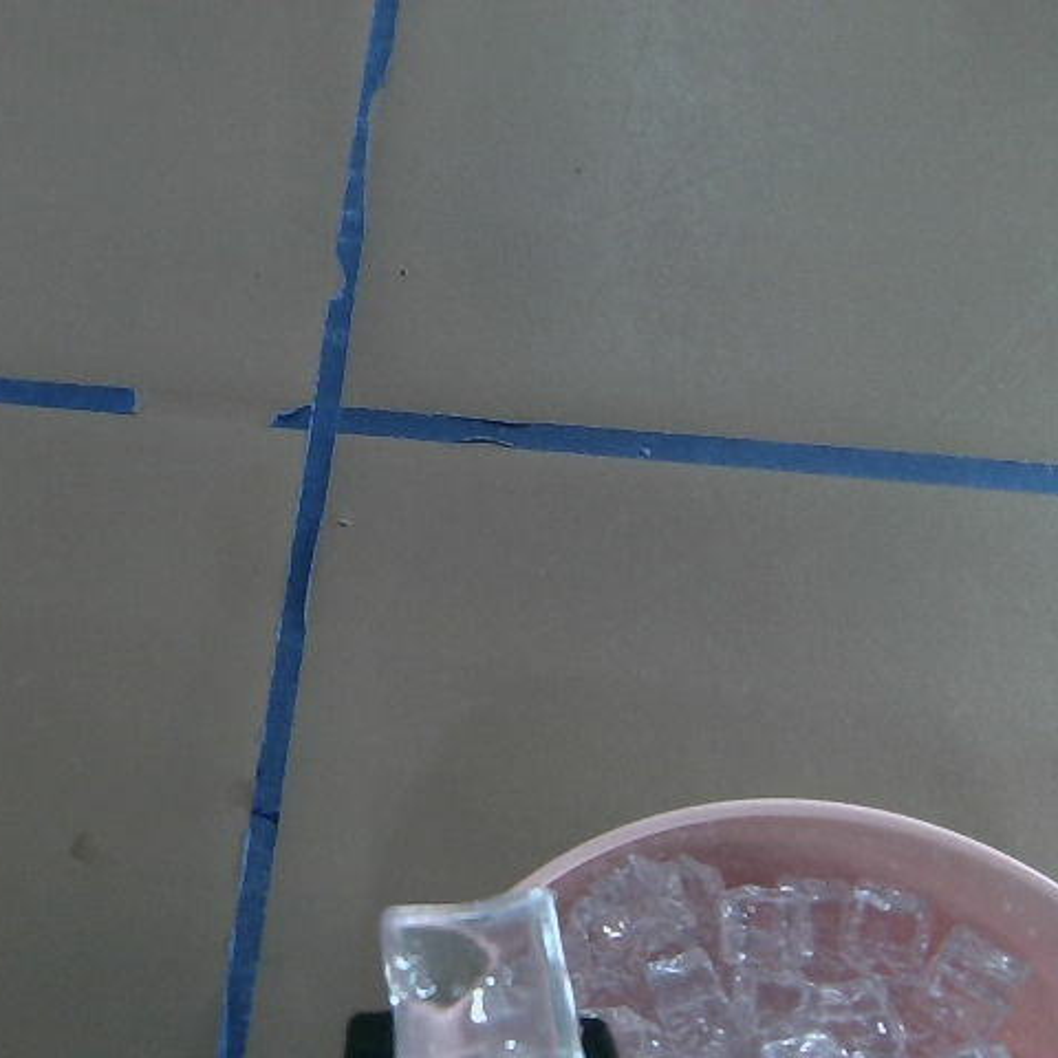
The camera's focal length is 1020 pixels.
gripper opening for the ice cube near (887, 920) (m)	0.022
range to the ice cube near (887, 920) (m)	0.269
